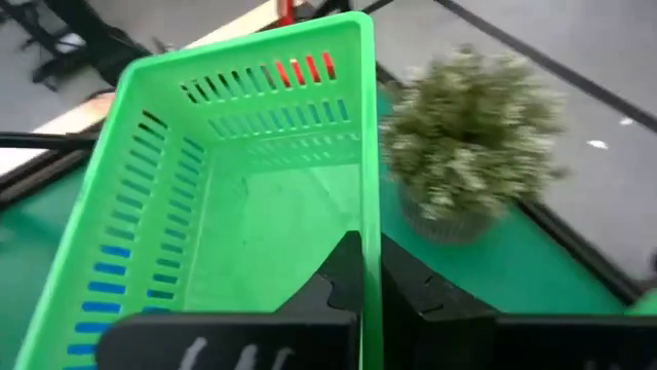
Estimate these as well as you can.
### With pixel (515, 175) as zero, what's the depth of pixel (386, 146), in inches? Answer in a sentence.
Behind pixel (515, 175), at a greater camera distance, sits pixel (386, 146), by 2.1 inches.

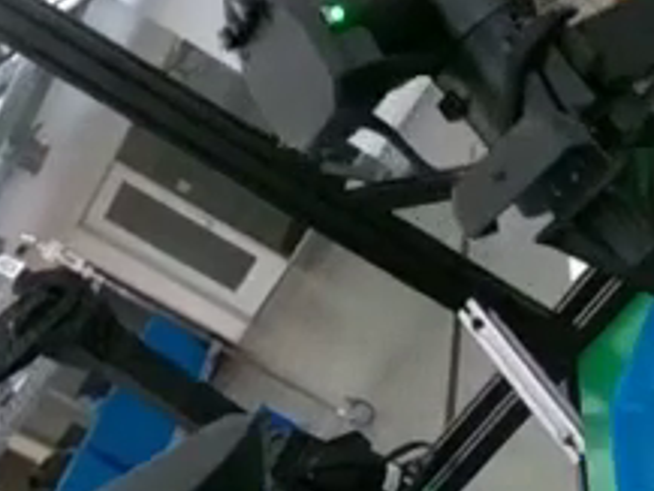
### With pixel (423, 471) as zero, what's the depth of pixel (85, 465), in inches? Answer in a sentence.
Behind pixel (423, 471), at a greater camera distance, sits pixel (85, 465), by 108.4 inches.

